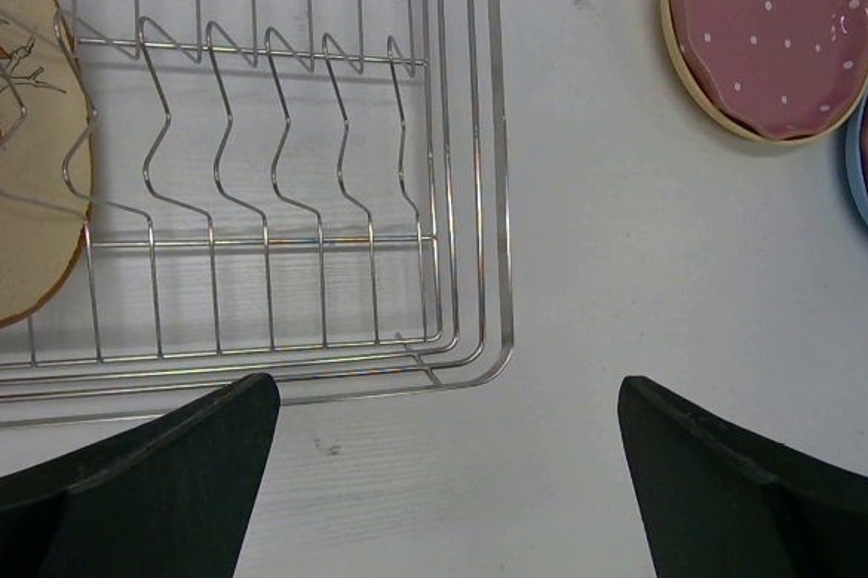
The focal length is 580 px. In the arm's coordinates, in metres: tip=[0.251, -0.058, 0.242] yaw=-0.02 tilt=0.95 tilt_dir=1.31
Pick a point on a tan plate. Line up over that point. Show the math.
Tan plate: at (40, 214)
Spot straight below the gripper: (350, 356)
Offset right in the image: about -0.159 m
Offset up in the image: about 0.074 m
Image right, in the arm's axes = (cos(yaw), sin(yaw)) = (cos(-0.02), sin(-0.02)) = (1.000, -0.020)
Image up, in the arm's axes = (-sin(yaw), cos(yaw)) = (0.020, 1.000)
Move = offset right * image right + offset up * image up = -0.159 * (1.000, -0.020) + 0.074 * (0.020, 1.000) = (-0.158, 0.077) m
Goal = tip + move = (0.251, -0.058) + (-0.158, 0.077) = (0.093, 0.019) m
Length of the move = sqrt((-0.158)^2 + 0.077^2) = 0.176 m
Lined up before moving (within 0.02 m)? 0.176 >= 0.02, so no
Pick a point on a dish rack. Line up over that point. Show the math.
Dish rack: at (324, 120)
Spot straight below the gripper: (350, 356)
Offset right in the image: about -0.016 m
Offset up in the image: about 0.147 m
Image right, in the arm's axes = (cos(yaw), sin(yaw)) = (cos(-0.02), sin(-0.02)) = (1.000, -0.020)
Image up, in the arm's axes = (-sin(yaw), cos(yaw)) = (0.020, 1.000)
Move = offset right * image right + offset up * image up = -0.016 * (1.000, -0.020) + 0.147 * (0.020, 1.000) = (-0.013, 0.147) m
Goal = tip + move = (0.251, -0.058) + (-0.013, 0.147) = (0.238, 0.089) m
Length of the move = sqrt((-0.013)^2 + 0.147^2) = 0.148 m
Lined up before moving (within 0.02 m)? 0.148 >= 0.02, so no
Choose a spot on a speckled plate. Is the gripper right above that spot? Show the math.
Speckled plate: at (773, 31)
Spot straight below the gripper: (350, 356)
Offset right in the image: about 0.309 m
Offset up in the image: about 0.241 m
Image right, in the arm's axes = (cos(yaw), sin(yaw)) = (cos(-0.02), sin(-0.02)) = (1.000, -0.020)
Image up, in the arm's axes = (-sin(yaw), cos(yaw)) = (0.020, 1.000)
Move = offset right * image right + offset up * image up = 0.309 * (1.000, -0.020) + 0.241 * (0.020, 1.000) = (0.314, 0.235) m
Goal = tip + move = (0.251, -0.058) + (0.314, 0.235) = (0.565, 0.177) m
Length of the move = sqrt(0.314^2 + 0.235^2) = 0.392 m
Lined up (within 0.02 m)? 0.392 >= 0.02, so no
